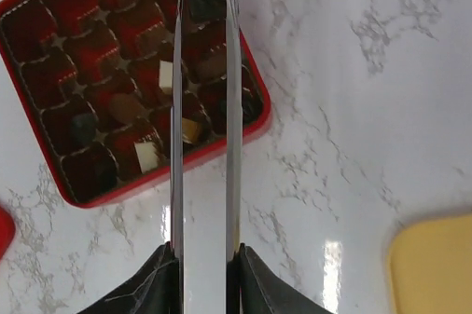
Swinging the camera left or right: which one points it more at the red box at pixel column 118, row 188?
Answer:
left
Suppose someone pokes the chocolate at pixel column 147, row 155 so it slides right in the picture; does it go toward the centre or away from the centre of the frame?
Answer:
toward the centre
